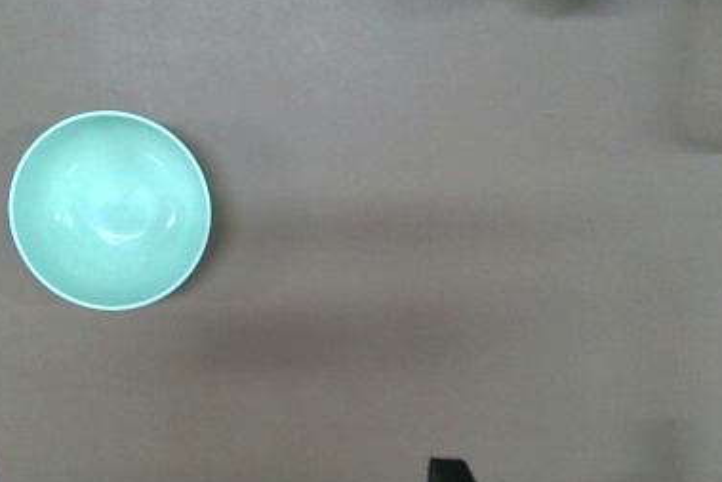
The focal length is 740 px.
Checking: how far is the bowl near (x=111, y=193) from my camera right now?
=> 532 mm
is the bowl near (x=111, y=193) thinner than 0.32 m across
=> yes
